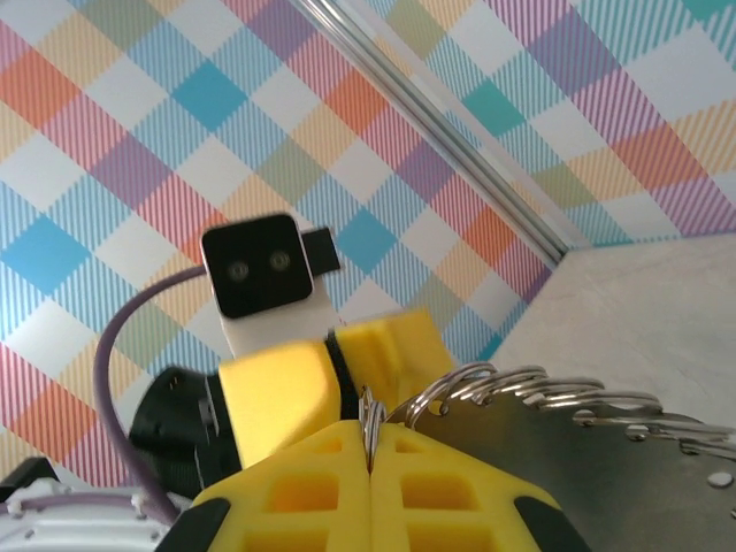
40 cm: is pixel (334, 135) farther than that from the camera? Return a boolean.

True

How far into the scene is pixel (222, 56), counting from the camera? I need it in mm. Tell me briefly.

Looking through the camera, pixel (222, 56) is about 738 mm away.

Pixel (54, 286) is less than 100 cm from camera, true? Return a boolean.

True

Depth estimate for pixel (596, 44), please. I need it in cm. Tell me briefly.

The range from the camera to pixel (596, 44) is 51.2 cm.

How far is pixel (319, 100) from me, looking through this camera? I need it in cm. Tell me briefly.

The z-distance from the camera to pixel (319, 100) is 77.9 cm.

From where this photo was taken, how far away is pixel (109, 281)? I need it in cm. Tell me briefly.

Looking through the camera, pixel (109, 281) is about 68.4 cm away.

